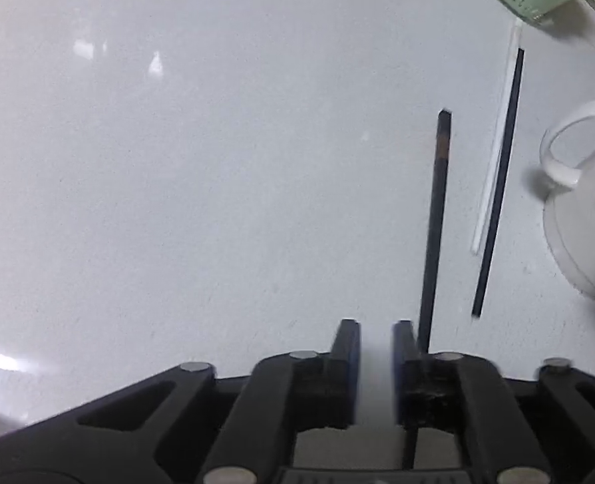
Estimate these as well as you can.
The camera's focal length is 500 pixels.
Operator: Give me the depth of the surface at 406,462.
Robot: 20.4cm.
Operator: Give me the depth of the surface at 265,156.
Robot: 25.2cm.
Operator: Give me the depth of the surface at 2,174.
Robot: 20.7cm.
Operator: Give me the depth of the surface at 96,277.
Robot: 20.3cm.
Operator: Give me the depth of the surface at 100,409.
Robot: 8.2cm.
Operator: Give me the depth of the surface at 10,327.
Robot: 18.3cm.
